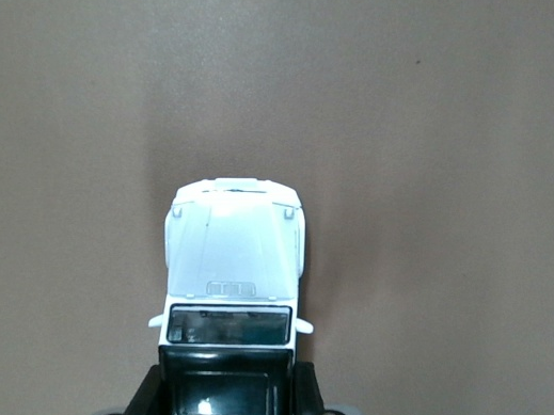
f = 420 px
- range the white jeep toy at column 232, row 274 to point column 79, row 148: 3.4 inches.
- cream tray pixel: No cream tray visible.
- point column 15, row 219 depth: 6.8 inches.
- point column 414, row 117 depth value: 6.6 inches.
